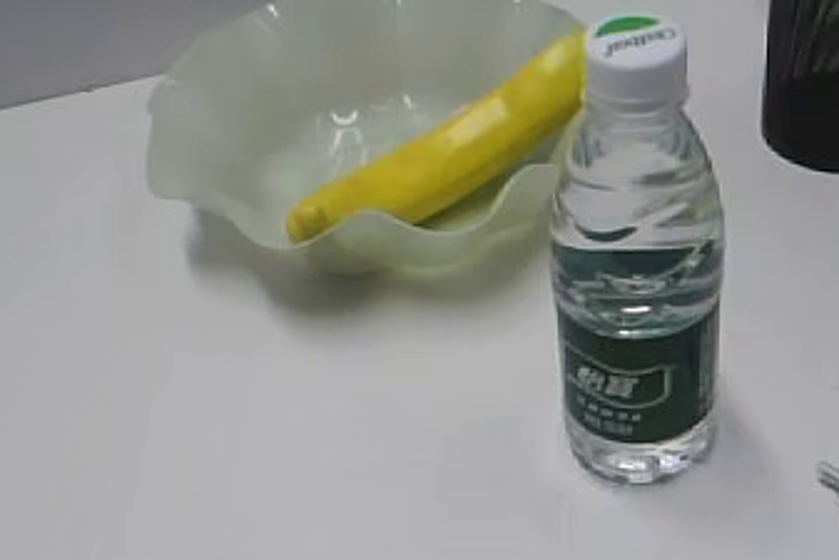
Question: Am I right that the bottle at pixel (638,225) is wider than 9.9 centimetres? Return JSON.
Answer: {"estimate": false}

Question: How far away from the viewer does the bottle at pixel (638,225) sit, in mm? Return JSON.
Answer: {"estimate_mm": 373}

